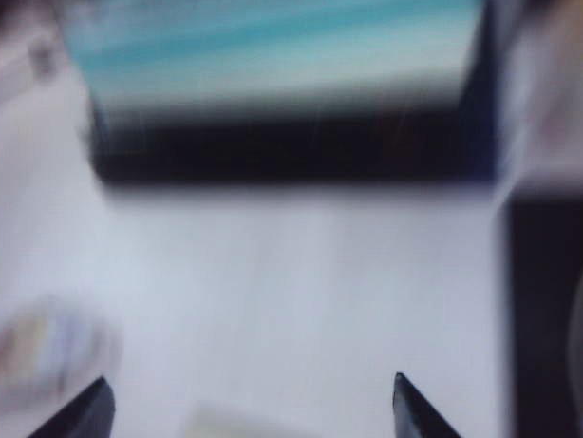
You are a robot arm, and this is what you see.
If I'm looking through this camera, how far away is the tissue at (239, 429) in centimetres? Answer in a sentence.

Judging by eye, the tissue at (239, 429) is 23.4 cm from the camera.

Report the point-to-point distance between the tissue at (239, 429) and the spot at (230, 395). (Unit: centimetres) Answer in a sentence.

Going straight from the tissue at (239, 429) to the spot at (230, 395) covers 1.9 cm.

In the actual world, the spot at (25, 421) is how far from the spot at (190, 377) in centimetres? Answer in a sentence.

A straight line from the spot at (25, 421) to the spot at (190, 377) would be 11.4 cm long.

